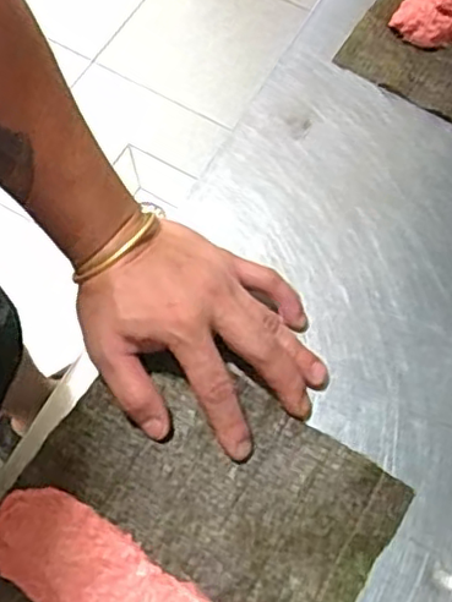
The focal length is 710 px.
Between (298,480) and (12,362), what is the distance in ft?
1.536

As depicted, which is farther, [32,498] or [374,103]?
[374,103]

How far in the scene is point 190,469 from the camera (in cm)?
44.6

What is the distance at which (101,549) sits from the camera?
1.364 ft

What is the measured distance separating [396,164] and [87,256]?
0.250 metres

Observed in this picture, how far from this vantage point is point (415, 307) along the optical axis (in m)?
0.496

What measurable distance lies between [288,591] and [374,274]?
8.38 inches

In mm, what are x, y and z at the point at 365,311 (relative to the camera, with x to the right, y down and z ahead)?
(96, 6, 492)

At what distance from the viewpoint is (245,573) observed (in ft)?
1.399

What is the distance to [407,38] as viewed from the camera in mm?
572

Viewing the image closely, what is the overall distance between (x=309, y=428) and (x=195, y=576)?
11.0cm

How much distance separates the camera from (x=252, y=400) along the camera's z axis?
1.520ft

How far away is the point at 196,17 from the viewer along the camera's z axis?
63.70 inches

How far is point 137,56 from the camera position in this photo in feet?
5.157

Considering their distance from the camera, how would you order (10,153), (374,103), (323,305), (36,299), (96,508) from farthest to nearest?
1. (36,299)
2. (374,103)
3. (323,305)
4. (96,508)
5. (10,153)

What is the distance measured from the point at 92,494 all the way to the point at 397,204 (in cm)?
29.3

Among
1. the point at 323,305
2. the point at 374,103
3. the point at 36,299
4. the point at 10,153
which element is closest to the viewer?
the point at 10,153

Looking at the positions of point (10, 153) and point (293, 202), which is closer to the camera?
point (10, 153)

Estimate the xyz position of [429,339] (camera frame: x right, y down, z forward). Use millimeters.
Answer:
(139, 25, 490)

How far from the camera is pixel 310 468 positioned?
0.445 metres

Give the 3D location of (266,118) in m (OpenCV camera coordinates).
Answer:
(0.031, -0.143, 0.545)

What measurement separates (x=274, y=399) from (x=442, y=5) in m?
0.349

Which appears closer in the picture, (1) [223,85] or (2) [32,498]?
(2) [32,498]
